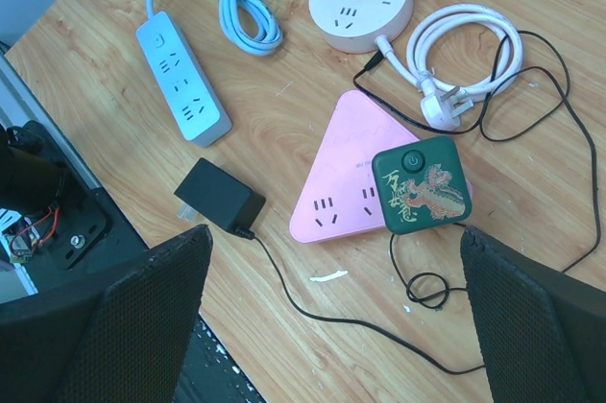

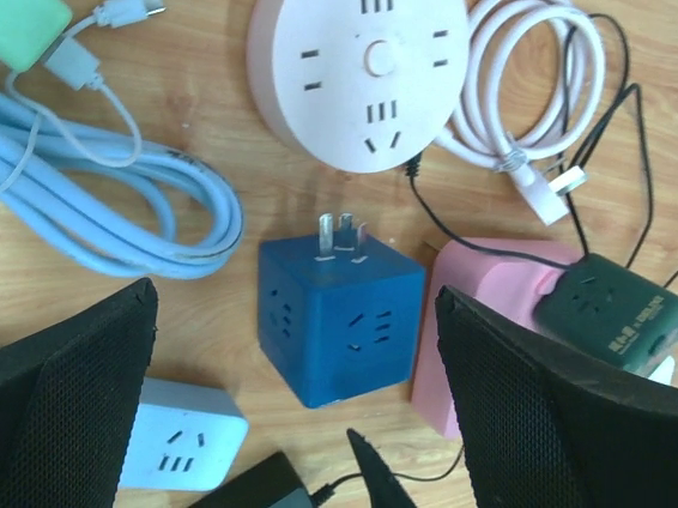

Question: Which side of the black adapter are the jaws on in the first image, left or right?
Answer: Right.

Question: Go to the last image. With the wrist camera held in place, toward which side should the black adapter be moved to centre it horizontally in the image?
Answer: Left.

